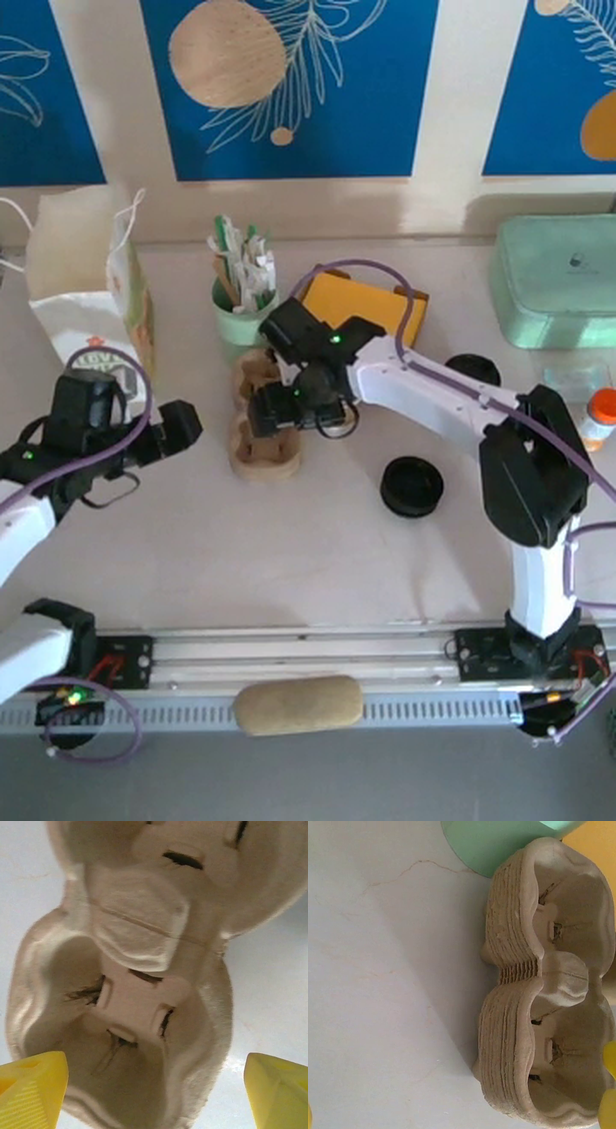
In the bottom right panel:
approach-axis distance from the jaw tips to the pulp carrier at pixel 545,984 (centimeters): 12.4
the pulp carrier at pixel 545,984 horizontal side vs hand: right
